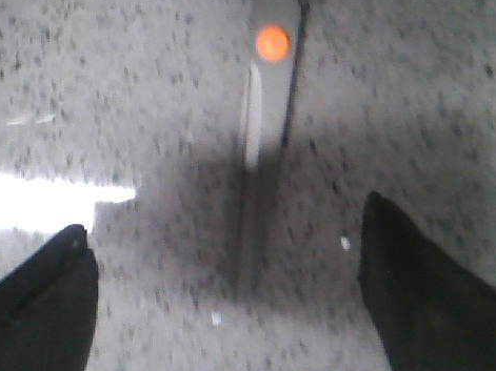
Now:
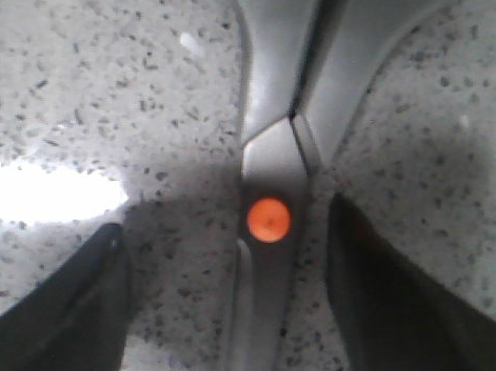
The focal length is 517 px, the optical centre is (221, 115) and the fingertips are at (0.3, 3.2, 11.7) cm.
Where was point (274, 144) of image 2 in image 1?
out of view
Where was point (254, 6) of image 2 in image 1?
out of view
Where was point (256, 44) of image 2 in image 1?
out of view
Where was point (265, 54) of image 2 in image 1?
out of view
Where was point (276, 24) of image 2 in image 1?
out of view
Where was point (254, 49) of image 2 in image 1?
out of view
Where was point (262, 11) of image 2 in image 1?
out of view
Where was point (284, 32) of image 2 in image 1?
out of view
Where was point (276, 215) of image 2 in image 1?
[278, 39]
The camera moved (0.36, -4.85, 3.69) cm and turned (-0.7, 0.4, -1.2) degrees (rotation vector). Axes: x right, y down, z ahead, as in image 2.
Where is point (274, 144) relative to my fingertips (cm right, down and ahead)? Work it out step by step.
Same point in image 1: out of view, so can't triangulate
Depth: about 12.1 cm
Right of the camera = (x - centre x) * depth / focal length = (274 - 221) * 12.1 / 517 = 1.2 cm
Down from the camera = (y - centre y) * depth / focal length = (144 - 115) * 12.1 / 517 = 0.7 cm
Offset = (right, down, depth) - fingertips = (1.2, 0.7, 12.1) - (0.3, 3.2, 11.7) = (0.9, -2.5, 0.4) cm
Between the fingers? no
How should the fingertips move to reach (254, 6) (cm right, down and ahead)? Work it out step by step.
Same point in image 1: out of view, so can't triangulate
Depth: about 11.8 cm
Right of the camera = (x - centre x) * depth / focal length = (254 - 221) * 11.8 / 517 = 0.8 cm
Down from the camera = (y - centre y) * depth / focal length = (6 - 115) * 11.8 / 517 = -2.5 cm
Offset = (right, down, depth) - fingertips = (0.8, -2.5, 11.8) - (0.3, 3.2, 11.7) = (0.5, -5.7, 0.1) cm
Between the fingers? no
